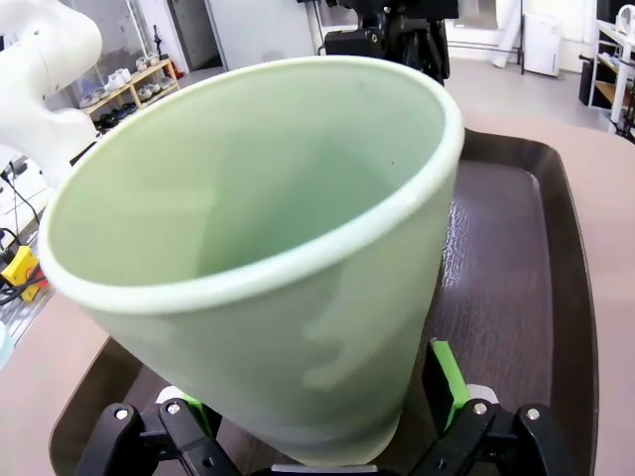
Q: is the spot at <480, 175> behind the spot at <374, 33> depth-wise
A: yes
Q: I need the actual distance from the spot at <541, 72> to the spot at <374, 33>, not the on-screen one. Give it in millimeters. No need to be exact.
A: roughly 3530 mm
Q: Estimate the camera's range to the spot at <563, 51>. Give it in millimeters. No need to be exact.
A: roughly 2486 mm
